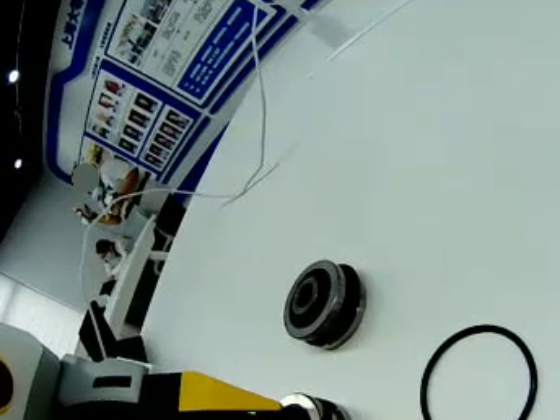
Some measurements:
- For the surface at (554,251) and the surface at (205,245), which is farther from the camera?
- the surface at (205,245)
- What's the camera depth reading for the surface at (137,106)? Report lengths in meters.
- 2.908 meters
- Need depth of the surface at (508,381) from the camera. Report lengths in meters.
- 0.079 meters
